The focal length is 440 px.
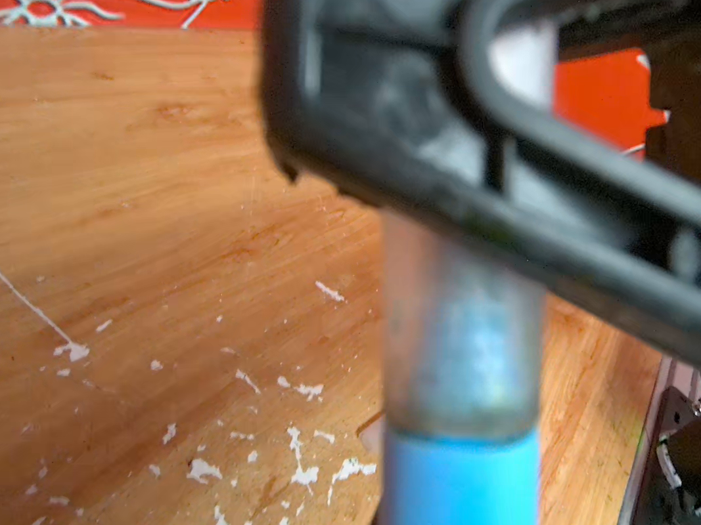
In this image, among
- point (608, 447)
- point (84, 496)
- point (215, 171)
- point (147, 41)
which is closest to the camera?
point (84, 496)

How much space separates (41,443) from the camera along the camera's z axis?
282 millimetres

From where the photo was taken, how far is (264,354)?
1.150 feet

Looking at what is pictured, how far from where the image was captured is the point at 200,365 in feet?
1.089

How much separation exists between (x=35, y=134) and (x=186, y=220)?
13.9 cm

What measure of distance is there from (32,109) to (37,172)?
7.9 cm

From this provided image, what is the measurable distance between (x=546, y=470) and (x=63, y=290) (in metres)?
0.374

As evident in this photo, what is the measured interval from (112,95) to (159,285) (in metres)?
0.232

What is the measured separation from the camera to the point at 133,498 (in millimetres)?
275

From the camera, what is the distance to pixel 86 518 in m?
0.266

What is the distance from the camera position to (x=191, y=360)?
333mm

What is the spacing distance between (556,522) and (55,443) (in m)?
0.327

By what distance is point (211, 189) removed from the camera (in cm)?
44.6

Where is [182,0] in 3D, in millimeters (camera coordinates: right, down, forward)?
(-217, -330, 634)

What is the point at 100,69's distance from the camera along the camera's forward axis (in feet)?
1.675

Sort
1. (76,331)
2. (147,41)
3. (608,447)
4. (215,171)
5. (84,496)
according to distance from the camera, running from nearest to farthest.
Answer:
(84,496) → (76,331) → (608,447) → (215,171) → (147,41)

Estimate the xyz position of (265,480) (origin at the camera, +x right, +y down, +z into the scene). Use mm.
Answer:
(-47, 124, 295)

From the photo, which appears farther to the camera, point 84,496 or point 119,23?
point 119,23

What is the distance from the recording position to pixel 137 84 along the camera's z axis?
0.512 meters

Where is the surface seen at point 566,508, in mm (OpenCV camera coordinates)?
(170, 180, 329)

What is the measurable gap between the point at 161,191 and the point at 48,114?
0.121 meters

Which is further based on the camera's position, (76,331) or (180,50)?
(180,50)

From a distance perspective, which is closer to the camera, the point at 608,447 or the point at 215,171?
the point at 608,447
